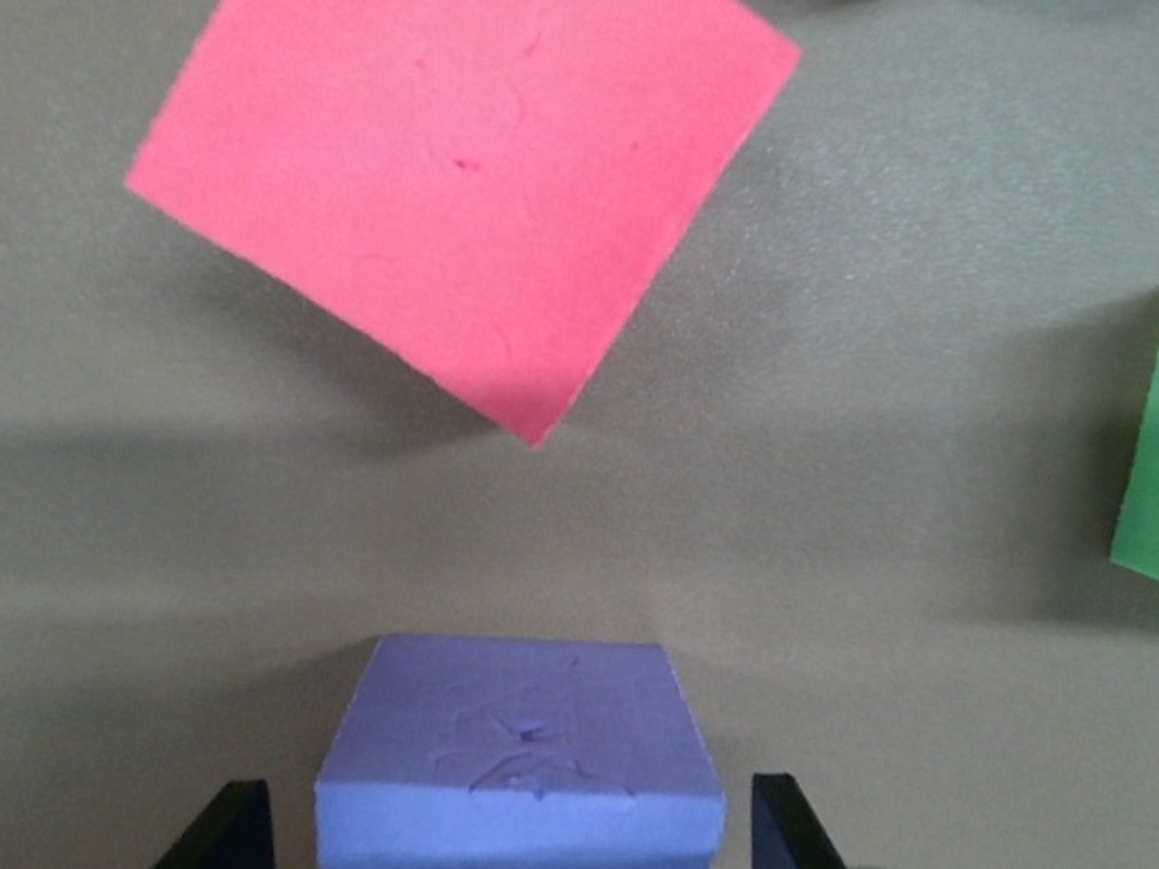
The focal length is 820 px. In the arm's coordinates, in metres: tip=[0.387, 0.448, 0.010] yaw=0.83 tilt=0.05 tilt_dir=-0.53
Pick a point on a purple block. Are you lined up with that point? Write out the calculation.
Purple block: at (511, 827)
Going straight down, the gripper lands at: (512, 791)
Error right in the picture: about 0.003 m
Error up in the picture: about 0.019 m (measured in the arm's xy plane; from this camera angle, the point appears below the landing spot)
Picture right, in the arm's axes = (cos(yaw), sin(yaw)) = (cos(0.83), sin(0.83)) = (0.675, 0.738)
Picture up, in the arm's axes = (-sin(yaw), cos(yaw)) = (-0.738, 0.675)
Move = error right * picture right + error up * picture up = 0.003 * (0.675, 0.738) + 0.019 * (-0.738, 0.675) = (-0.012, 0.015) m
New position = tip + move = (0.387, 0.448) + (-0.012, 0.015) = (0.375, 0.463) m
Length of the move = sqrt((-0.012)^2 + 0.015^2) = 0.019 m
Lined up (within 0.02 m)? 0.019 < 0.02, so yes
